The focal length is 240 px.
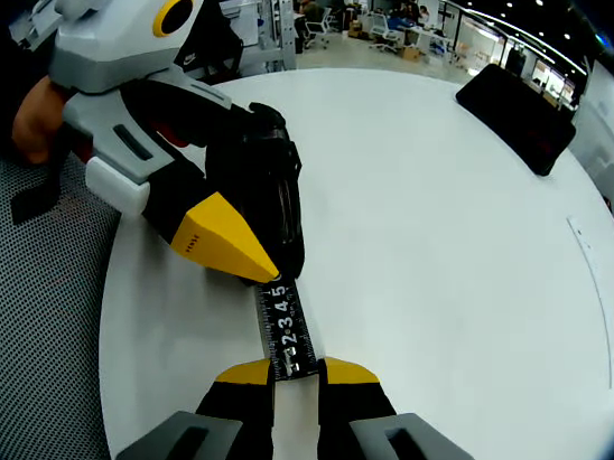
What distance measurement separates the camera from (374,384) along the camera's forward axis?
7.7cm

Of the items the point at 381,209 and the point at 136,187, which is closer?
the point at 136,187

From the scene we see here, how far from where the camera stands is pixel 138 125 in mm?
96

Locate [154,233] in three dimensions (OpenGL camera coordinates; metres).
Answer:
(-0.130, -0.002, -0.173)

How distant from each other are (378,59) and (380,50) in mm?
658

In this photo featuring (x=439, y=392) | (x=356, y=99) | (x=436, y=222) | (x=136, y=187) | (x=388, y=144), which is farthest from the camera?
(x=356, y=99)

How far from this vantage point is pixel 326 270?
0.15m

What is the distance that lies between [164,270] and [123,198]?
0.09 meters

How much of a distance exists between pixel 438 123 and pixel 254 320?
1.067 feet

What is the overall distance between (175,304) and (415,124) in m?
0.32

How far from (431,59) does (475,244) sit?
179.56 inches

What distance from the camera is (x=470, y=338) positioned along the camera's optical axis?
125 mm

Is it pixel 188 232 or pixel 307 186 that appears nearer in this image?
pixel 188 232

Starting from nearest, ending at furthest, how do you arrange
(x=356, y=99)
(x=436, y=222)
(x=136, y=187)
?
(x=136, y=187)
(x=436, y=222)
(x=356, y=99)

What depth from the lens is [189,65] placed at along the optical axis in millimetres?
732

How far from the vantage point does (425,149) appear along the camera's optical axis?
0.23 m

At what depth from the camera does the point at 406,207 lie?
0.18 meters

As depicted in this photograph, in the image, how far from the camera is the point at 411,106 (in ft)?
0.95

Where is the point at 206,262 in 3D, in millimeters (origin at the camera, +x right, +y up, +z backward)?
(-49, -16, -109)

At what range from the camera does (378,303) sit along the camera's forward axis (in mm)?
142

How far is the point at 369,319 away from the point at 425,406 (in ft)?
0.24

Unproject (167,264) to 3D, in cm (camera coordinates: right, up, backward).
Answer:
(-10.5, -2.5, -15.6)

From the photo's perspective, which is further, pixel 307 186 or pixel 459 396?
pixel 307 186
